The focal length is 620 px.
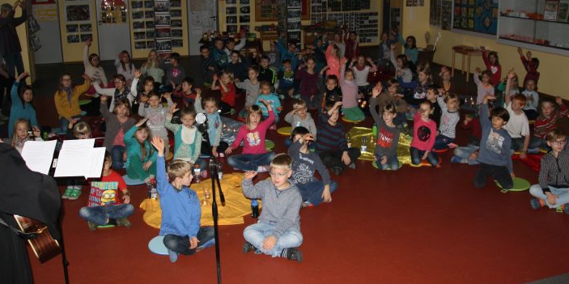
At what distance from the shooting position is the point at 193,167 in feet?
26.6

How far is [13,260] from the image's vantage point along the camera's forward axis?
354cm

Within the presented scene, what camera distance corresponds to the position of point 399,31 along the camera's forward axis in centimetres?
1796

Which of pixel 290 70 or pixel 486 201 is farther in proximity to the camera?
pixel 290 70

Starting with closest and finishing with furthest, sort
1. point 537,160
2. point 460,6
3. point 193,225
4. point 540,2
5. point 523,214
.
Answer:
point 193,225 < point 523,214 < point 537,160 < point 540,2 < point 460,6

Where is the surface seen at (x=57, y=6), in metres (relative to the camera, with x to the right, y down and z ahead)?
(-6.56, -3.94, 18.02)

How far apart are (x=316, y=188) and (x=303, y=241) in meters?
1.01

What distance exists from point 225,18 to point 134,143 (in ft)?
39.4

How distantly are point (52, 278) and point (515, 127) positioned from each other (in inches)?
258

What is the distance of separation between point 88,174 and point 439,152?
5815 millimetres

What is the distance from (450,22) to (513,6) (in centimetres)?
257

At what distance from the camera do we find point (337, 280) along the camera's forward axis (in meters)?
5.56

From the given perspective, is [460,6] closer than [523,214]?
No

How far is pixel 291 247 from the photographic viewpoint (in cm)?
593

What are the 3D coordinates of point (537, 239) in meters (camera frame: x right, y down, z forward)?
(2.56, 0.99, 6.31)

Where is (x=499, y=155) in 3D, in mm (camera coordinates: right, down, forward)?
(2684, 172, 7785)

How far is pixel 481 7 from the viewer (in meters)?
14.9

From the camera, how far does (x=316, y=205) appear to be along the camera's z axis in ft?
23.7

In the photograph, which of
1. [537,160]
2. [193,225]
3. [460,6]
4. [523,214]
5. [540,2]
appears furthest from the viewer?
[460,6]

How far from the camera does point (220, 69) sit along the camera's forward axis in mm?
14372

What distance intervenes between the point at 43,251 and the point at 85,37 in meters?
15.6

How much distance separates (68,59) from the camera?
1844 centimetres

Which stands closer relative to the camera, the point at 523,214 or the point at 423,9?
the point at 523,214
